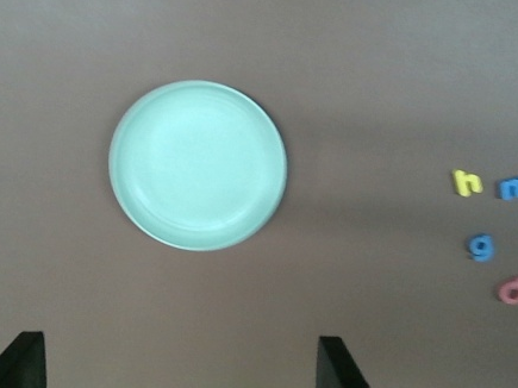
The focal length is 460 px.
Looking down the gripper's axis, the fingertips are behind the green plate at (x=197, y=163) by 0.390 m.
The TCP, moving up or down in the tool frame to center on the green plate at (x=197, y=163), needs to go 0.052 m up.
